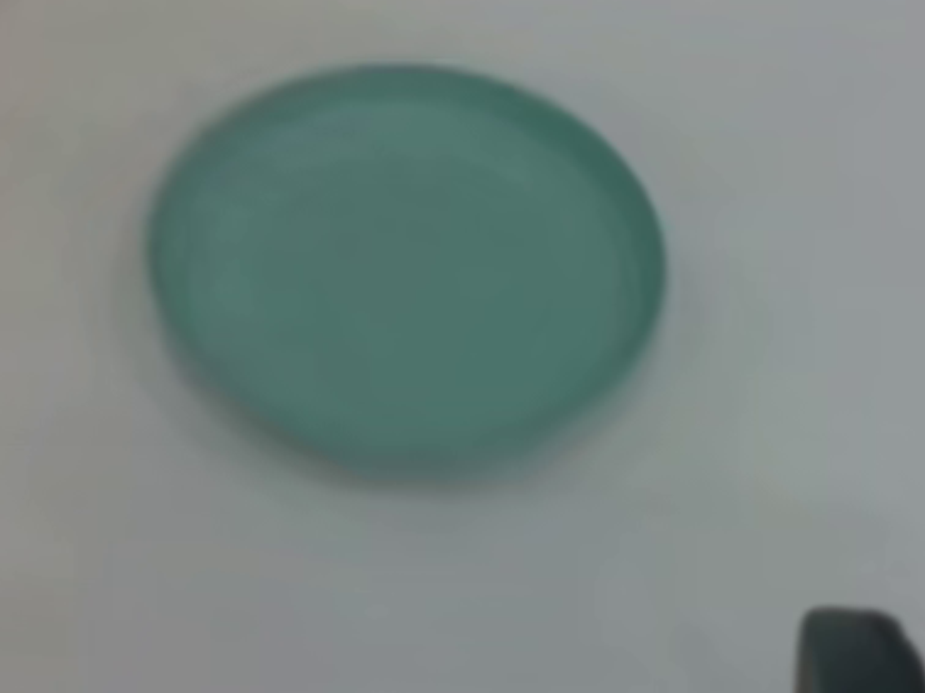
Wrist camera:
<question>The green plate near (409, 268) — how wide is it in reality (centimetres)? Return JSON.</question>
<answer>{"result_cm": 21}</answer>
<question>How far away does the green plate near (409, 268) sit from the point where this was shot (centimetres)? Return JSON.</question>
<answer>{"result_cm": 61}</answer>
